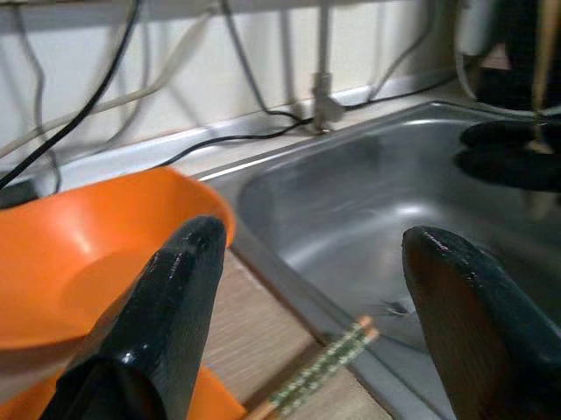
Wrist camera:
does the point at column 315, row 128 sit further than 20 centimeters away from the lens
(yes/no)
yes
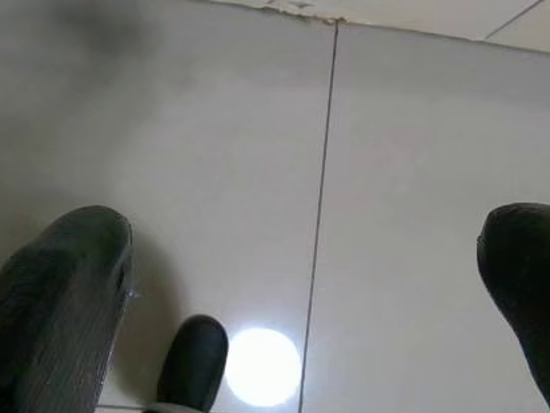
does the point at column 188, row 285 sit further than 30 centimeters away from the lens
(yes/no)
yes
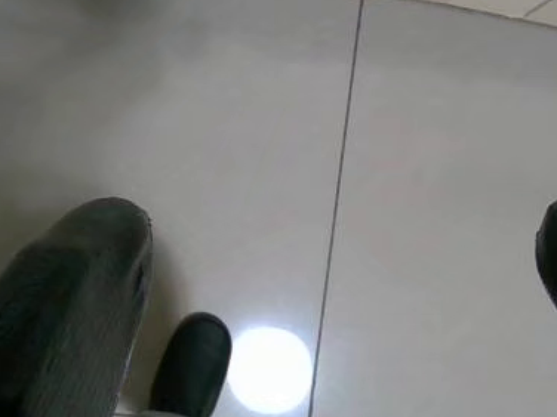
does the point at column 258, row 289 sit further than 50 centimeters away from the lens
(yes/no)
yes
